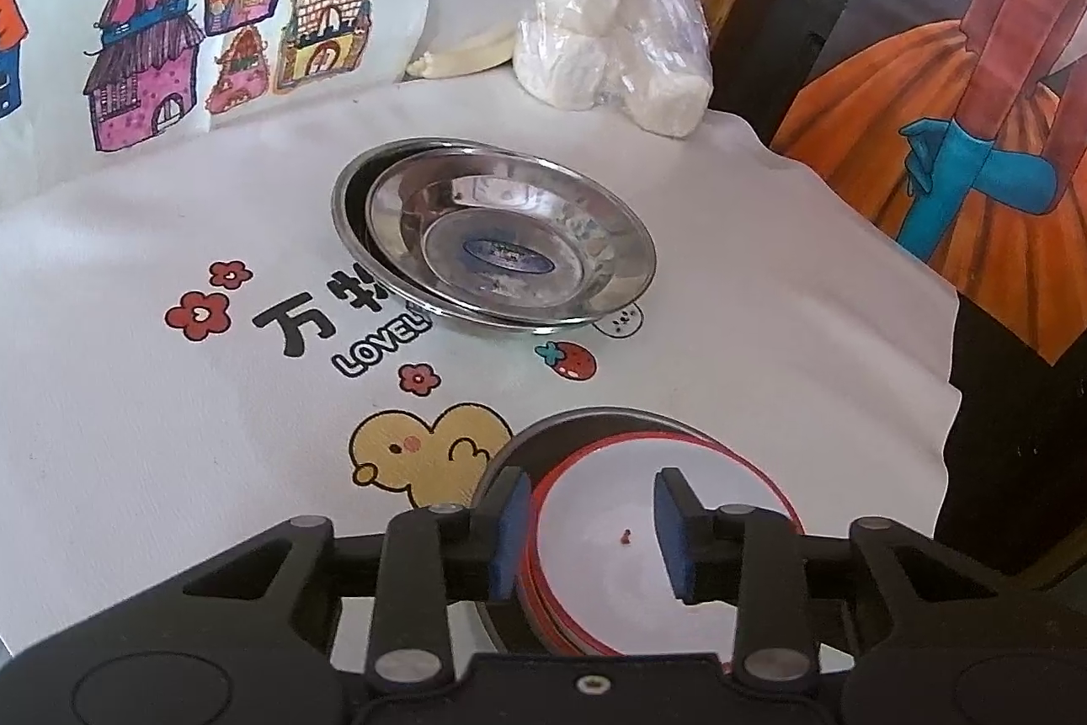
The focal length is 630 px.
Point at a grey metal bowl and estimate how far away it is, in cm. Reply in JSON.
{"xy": [514, 237], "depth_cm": 35.6}
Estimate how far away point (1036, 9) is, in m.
0.622
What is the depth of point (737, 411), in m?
0.335
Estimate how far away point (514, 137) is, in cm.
47.0
